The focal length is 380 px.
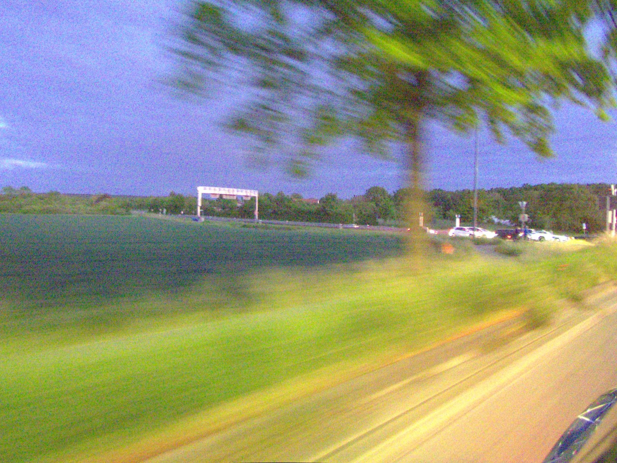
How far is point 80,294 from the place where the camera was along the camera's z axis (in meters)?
12.1

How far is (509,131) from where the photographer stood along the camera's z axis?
8.96 metres

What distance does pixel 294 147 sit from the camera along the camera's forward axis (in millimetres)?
8212

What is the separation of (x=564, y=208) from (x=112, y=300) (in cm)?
9102

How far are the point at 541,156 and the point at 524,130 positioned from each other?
0.70 meters

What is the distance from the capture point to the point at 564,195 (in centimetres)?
7944

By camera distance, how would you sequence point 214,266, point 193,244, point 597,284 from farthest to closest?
point 193,244
point 214,266
point 597,284

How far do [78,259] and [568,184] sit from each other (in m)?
89.2

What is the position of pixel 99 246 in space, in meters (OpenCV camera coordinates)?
(-16.09, 1.12, 28.36)

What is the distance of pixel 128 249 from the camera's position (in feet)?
87.5

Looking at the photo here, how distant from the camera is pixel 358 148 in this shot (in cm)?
804

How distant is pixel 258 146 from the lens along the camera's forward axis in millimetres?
8375

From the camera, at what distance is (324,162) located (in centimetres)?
825

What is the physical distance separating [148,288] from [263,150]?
7716 mm

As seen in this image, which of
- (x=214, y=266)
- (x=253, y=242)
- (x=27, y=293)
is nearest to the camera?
(x=27, y=293)

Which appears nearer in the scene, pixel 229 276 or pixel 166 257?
pixel 229 276

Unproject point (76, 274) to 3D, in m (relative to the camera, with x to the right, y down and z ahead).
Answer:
(-9.96, 1.78, 15.82)

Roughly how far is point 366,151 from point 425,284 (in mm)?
3332

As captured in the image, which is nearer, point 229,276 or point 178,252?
point 229,276

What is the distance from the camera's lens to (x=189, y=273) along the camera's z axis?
55.6 ft

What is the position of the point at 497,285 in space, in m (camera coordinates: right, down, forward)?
(2.42, 0.66, 5.12)

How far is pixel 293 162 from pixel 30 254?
22.5 metres

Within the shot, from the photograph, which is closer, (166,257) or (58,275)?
(58,275)
